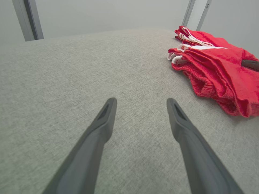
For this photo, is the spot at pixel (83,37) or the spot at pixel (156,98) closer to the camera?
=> The spot at pixel (156,98) is closer.
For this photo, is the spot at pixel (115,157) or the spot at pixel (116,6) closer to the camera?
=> The spot at pixel (115,157) is closer.
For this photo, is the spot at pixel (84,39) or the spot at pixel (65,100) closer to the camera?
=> The spot at pixel (65,100) is closer.
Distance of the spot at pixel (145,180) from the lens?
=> I'd estimate 10.2 centimetres.
